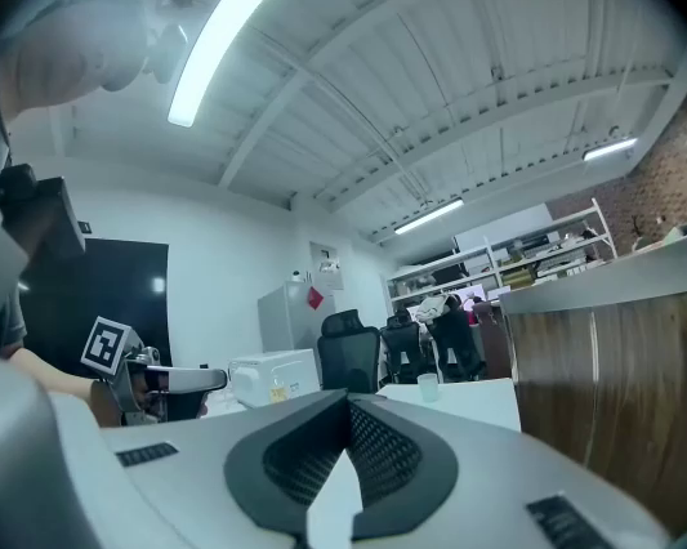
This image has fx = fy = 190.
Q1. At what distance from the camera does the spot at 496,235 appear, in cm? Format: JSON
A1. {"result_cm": 333.4}

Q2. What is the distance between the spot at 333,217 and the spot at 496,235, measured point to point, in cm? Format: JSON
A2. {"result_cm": 330.5}

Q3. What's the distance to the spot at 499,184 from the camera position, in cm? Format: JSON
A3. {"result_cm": 259.5}

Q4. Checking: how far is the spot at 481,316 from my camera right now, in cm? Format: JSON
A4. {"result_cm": 78.6}

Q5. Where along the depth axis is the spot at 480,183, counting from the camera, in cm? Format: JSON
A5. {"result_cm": 274.1}

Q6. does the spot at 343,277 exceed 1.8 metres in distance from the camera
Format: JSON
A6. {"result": true}

